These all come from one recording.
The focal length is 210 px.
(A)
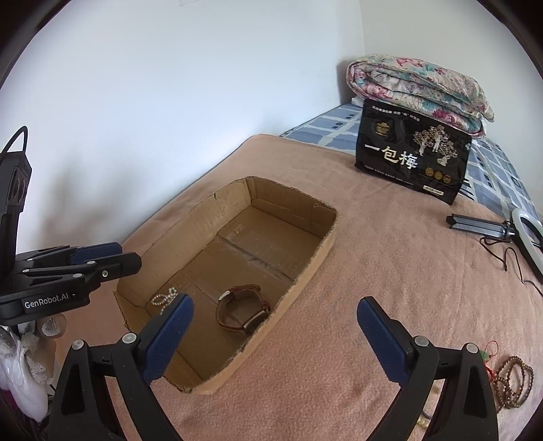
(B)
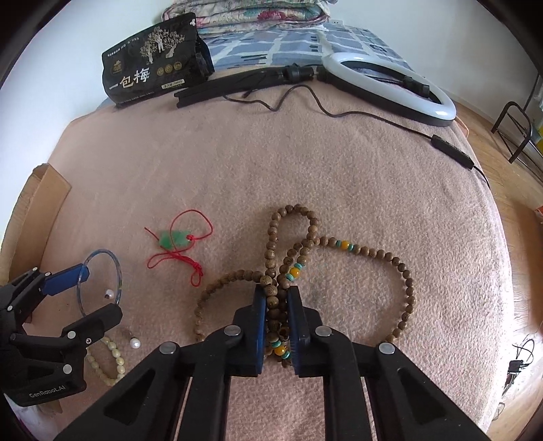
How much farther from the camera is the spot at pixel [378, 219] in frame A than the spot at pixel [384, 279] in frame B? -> 17.8 centimetres
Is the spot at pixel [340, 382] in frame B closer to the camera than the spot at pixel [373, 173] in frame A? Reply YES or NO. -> YES
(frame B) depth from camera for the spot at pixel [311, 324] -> approx. 8.6 centimetres
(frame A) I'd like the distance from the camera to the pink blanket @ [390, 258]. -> approx. 25.8 centimetres
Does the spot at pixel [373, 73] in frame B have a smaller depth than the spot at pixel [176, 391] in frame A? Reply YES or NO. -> NO
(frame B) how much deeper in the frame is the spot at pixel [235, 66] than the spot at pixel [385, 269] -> approx. 20.7 centimetres
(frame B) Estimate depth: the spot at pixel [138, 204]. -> approx. 18.0 centimetres
